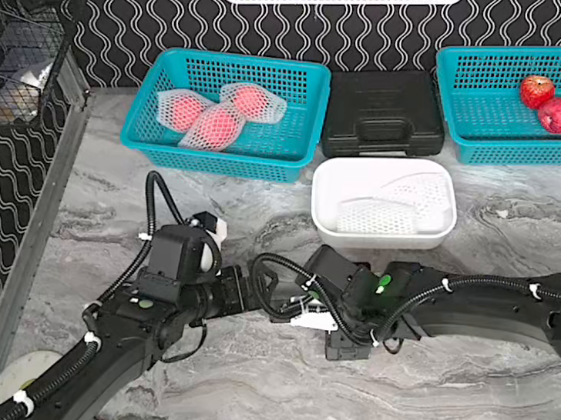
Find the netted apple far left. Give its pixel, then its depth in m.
(178, 107), 1.099 m
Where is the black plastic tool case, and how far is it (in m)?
(370, 114), 1.114 m
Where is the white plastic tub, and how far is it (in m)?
(363, 202), 0.983 m
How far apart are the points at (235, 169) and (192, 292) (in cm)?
35.5
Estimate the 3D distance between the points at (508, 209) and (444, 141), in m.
0.172
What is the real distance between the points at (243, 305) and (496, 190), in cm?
54.3
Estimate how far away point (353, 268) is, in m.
0.692
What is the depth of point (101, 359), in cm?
54.5
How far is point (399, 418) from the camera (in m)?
0.826
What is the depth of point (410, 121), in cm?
109.5
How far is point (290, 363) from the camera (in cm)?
87.3
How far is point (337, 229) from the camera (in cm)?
98.0
